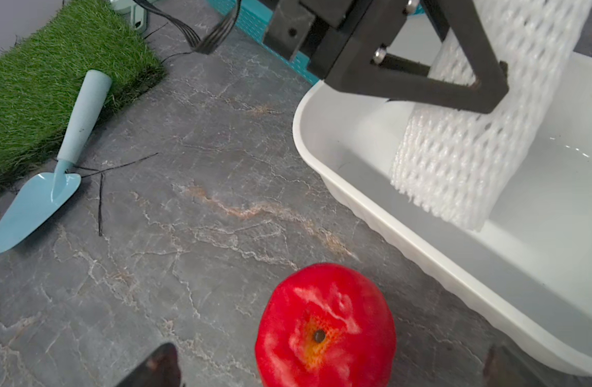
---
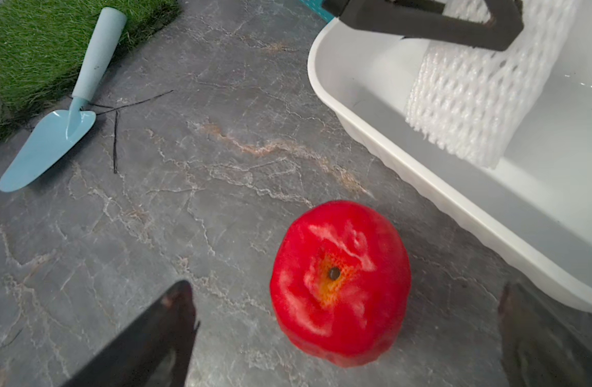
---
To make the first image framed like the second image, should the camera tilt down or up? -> down
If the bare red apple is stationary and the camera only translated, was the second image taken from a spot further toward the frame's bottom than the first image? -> yes
